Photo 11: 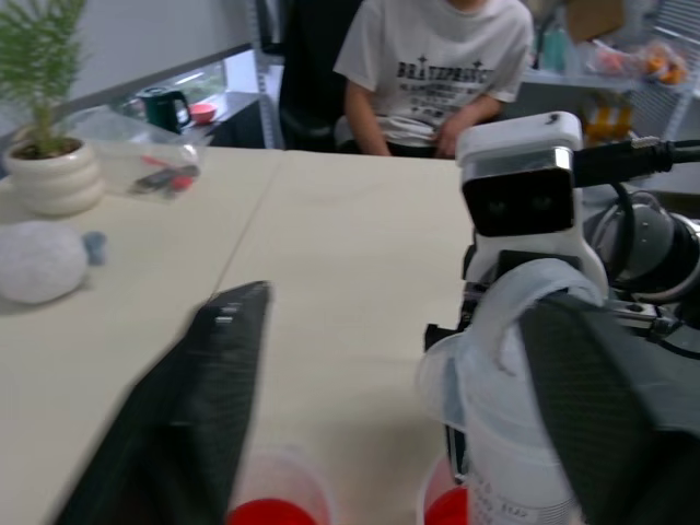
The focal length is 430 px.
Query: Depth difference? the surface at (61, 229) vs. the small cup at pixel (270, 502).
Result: 18.4cm
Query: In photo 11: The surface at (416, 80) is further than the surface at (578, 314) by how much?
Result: 100.0cm
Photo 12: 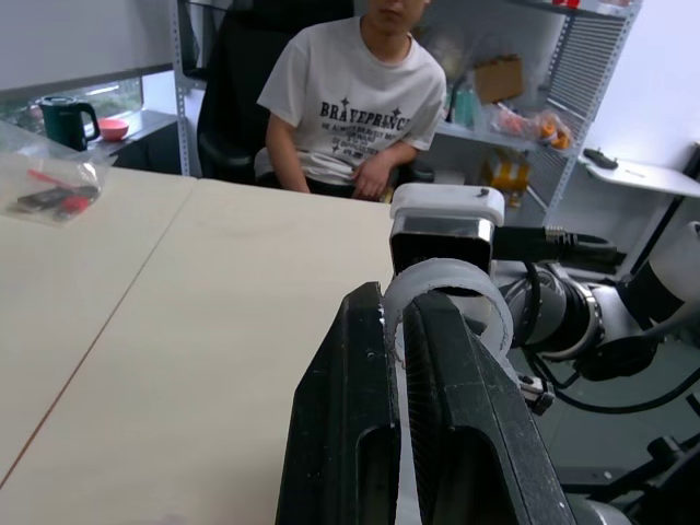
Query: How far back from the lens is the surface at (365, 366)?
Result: 6.7cm
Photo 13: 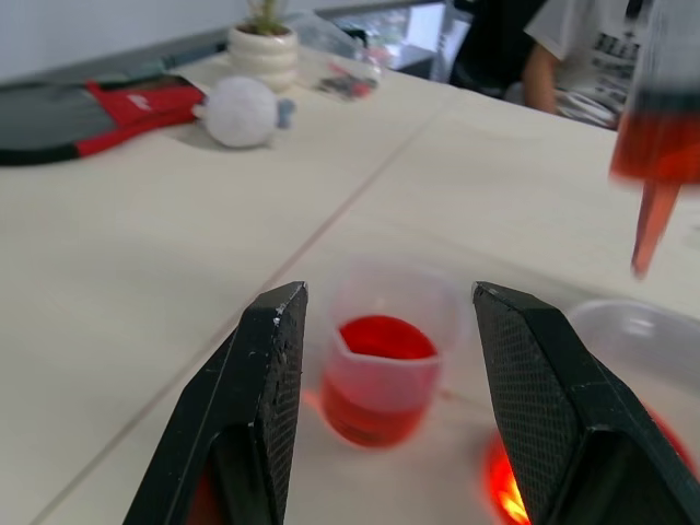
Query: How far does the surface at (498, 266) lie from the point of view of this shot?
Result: 37.1cm
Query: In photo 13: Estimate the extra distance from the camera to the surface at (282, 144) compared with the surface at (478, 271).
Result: 12.9cm
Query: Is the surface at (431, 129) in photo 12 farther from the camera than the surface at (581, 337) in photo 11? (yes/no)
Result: yes
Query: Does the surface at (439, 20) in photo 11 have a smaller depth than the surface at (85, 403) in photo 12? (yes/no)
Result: no
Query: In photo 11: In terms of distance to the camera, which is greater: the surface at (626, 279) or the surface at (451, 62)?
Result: the surface at (451, 62)
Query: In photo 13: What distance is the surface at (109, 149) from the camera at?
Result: 43.8cm
